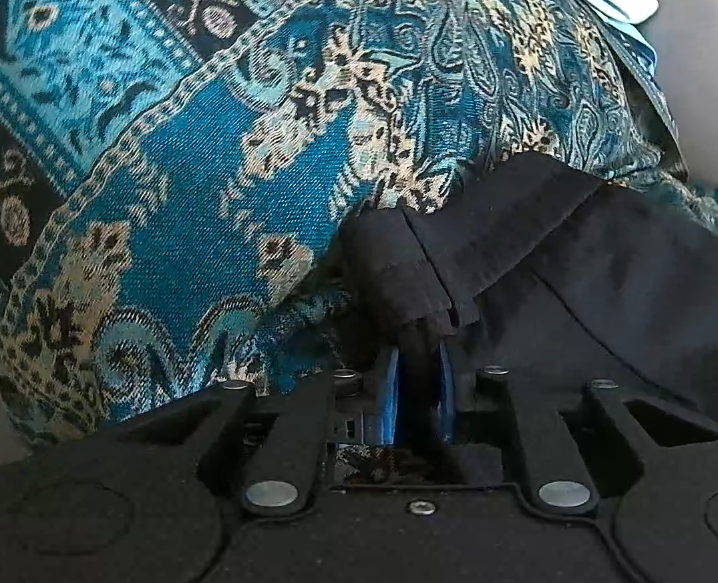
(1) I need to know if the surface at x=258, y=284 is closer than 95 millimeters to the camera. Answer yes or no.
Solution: No
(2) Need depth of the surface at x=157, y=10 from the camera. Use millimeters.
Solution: About 145 millimeters
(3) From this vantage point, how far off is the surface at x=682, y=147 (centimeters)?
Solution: About 41.7 centimeters
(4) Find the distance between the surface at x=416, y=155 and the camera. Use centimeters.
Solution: About 21.0 centimeters
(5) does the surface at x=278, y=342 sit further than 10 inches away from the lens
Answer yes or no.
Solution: No
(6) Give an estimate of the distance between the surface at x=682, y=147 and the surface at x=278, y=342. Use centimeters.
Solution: About 46.0 centimeters
